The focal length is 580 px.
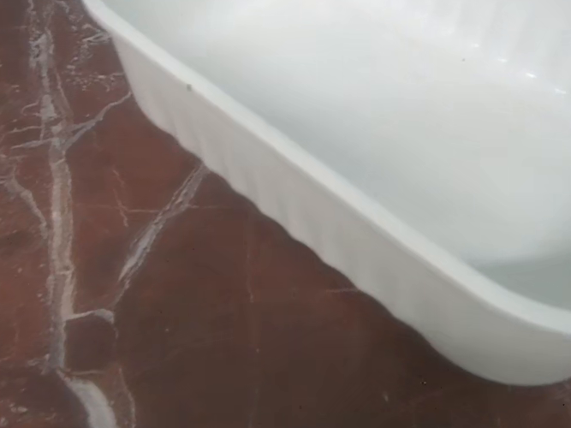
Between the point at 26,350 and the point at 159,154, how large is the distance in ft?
0.296

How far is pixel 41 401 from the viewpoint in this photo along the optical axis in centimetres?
19.8

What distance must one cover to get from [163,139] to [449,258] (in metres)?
0.155

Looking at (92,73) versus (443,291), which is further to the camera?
(92,73)

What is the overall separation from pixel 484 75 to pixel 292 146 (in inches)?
6.18

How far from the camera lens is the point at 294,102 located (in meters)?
0.273

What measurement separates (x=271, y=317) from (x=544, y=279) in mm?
104

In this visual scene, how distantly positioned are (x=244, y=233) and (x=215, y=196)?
0.021 m

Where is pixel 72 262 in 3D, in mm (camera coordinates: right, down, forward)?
(-81, 16, 226)

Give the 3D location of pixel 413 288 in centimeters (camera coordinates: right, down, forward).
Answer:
(3.8, 2.0, 17.4)

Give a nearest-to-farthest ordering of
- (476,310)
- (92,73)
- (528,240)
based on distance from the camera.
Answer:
(476,310)
(528,240)
(92,73)

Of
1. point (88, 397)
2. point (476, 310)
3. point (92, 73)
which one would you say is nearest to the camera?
point (476, 310)

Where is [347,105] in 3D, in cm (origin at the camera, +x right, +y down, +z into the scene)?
(3.0, -4.9, 27.0)

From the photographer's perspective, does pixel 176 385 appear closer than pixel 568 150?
Yes

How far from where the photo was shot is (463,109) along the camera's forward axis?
27.0 cm

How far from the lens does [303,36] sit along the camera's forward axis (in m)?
0.298

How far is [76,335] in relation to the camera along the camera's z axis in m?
0.210

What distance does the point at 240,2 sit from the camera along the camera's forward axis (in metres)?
0.304

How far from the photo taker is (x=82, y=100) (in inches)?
10.79

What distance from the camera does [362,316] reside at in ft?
0.701

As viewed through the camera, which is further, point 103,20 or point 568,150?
point 568,150

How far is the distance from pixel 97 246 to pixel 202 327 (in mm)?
54

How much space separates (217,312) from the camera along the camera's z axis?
21.5 centimetres
